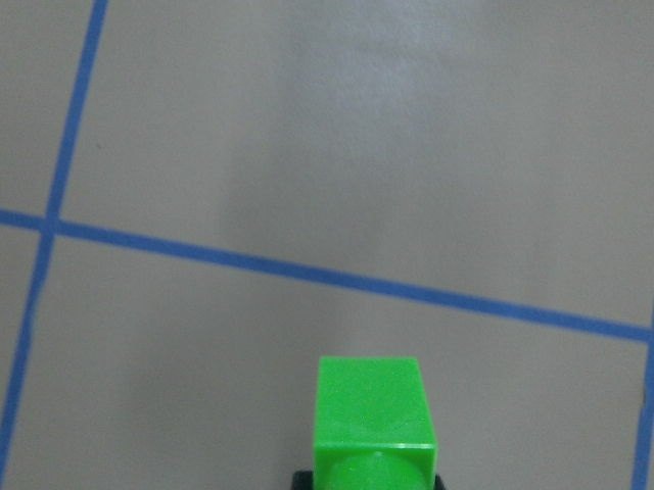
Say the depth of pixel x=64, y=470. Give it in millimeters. Around 298 mm.
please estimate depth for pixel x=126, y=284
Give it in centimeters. Around 30.7 cm.
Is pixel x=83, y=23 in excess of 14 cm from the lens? Yes.
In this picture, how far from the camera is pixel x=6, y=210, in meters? Around 0.310 m.
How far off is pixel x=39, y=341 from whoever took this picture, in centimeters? Around 30.4 cm.
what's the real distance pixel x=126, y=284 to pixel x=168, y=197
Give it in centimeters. Around 6.3 cm.
